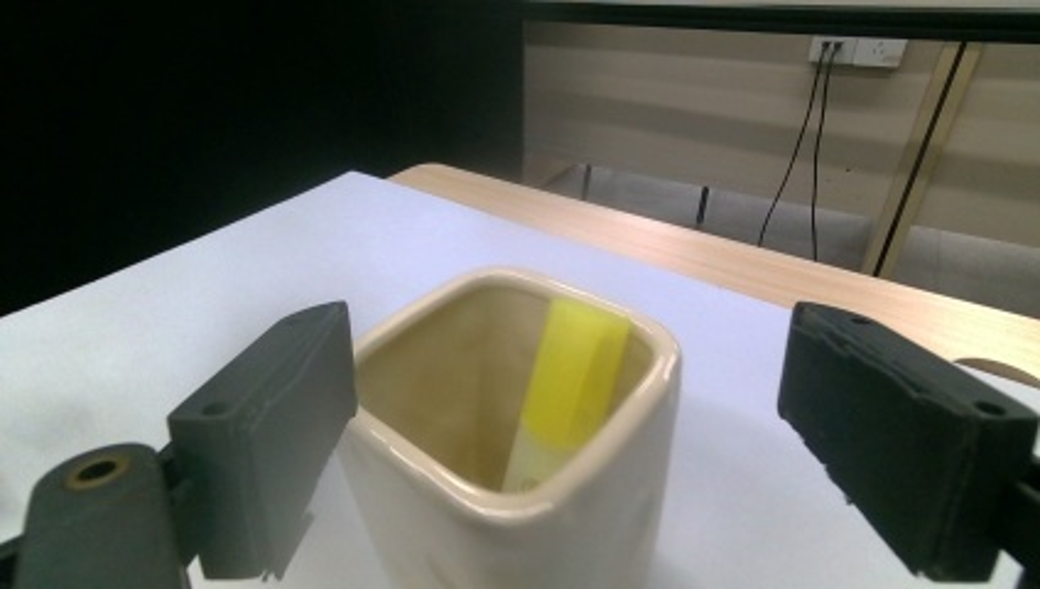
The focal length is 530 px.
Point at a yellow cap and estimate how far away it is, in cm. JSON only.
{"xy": [587, 330], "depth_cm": 15.0}
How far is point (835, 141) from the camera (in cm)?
123.9
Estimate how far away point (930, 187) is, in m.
1.20
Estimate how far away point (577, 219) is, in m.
0.49
